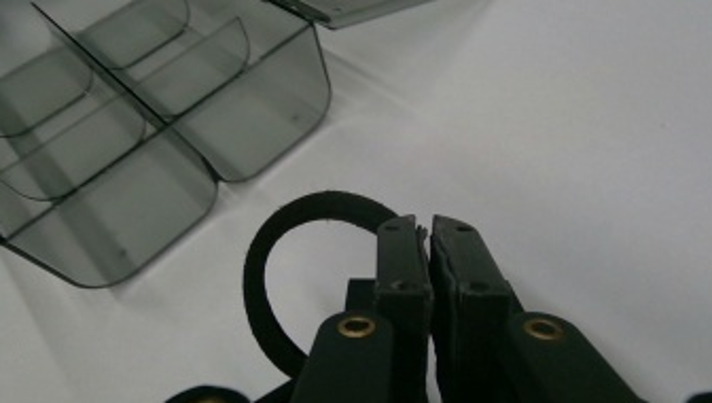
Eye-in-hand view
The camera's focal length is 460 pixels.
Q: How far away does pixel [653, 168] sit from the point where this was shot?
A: 158 mm
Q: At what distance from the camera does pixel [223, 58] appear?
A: 223 mm
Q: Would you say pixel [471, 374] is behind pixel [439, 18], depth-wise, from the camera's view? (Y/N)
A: N
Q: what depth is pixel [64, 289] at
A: 179 mm
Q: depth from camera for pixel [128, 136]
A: 217 mm
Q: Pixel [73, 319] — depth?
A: 170 mm
